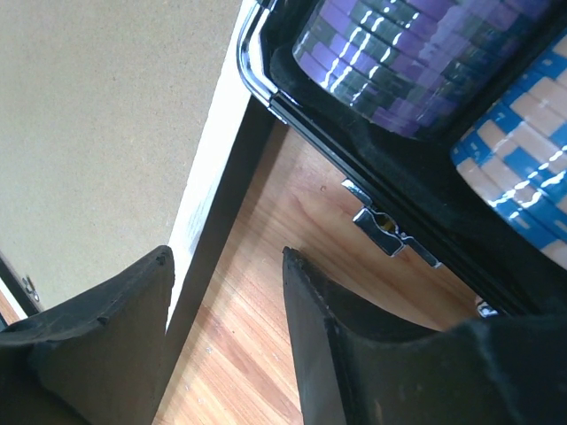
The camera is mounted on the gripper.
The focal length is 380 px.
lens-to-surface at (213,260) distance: 6.8 inches
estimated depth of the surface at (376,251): 5.2 inches
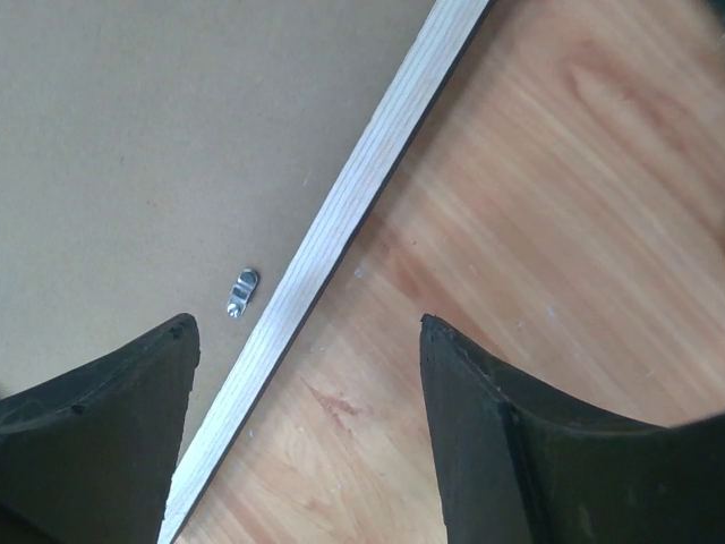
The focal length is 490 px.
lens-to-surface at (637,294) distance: 7.2 inches
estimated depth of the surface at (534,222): 7.3 inches
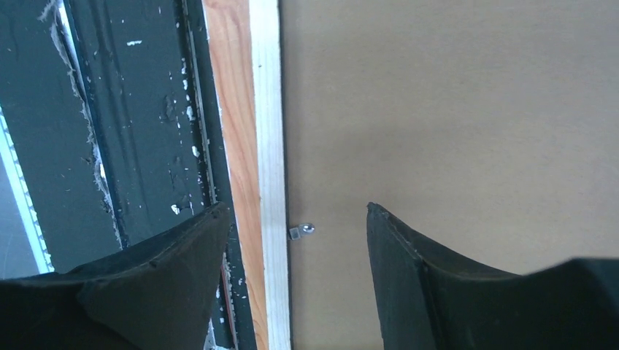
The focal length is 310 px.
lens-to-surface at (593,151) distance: 7.4 inches
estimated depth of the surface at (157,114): 7.6 inches
